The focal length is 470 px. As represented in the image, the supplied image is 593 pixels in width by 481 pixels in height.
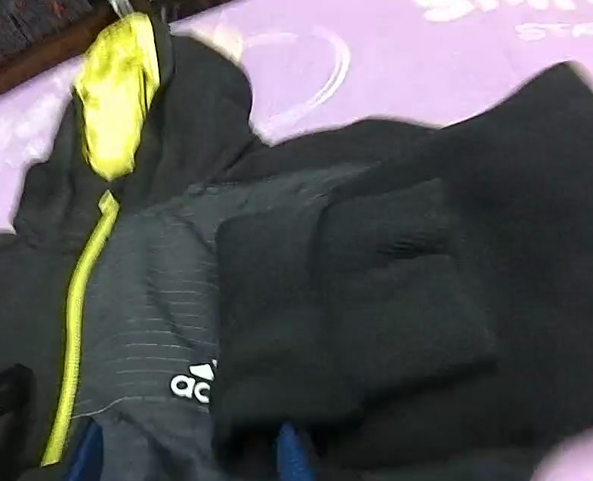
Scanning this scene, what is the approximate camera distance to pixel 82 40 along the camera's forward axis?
0.998m

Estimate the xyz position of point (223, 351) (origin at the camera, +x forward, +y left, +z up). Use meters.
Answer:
(0.144, 0.023, -0.035)

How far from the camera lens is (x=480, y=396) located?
0.396 ft

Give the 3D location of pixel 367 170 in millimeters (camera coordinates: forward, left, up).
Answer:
(185, -29, 28)

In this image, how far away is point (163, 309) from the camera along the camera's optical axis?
183 millimetres

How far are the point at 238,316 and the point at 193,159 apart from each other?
0.126 metres

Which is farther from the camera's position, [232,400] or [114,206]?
[114,206]

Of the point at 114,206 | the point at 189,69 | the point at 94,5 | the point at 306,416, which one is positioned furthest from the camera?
the point at 94,5

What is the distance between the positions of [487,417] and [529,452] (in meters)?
0.018

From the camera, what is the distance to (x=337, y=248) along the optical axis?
0.153m

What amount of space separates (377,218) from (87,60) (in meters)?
0.382

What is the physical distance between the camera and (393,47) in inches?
12.00

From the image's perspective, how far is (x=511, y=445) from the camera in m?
0.115

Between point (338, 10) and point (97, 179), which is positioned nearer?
point (97, 179)

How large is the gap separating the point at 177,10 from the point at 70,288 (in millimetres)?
771

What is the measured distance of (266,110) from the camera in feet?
0.970

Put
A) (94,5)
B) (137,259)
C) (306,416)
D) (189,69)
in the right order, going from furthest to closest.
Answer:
(94,5) → (189,69) → (137,259) → (306,416)

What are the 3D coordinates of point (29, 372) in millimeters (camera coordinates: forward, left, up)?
(188, 126, -61)

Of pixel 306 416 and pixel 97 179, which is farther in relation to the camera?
pixel 97 179

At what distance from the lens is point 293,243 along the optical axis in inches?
6.12

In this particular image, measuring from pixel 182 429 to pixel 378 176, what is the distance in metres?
0.115

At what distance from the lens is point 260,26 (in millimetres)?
386

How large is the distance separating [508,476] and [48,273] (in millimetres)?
238
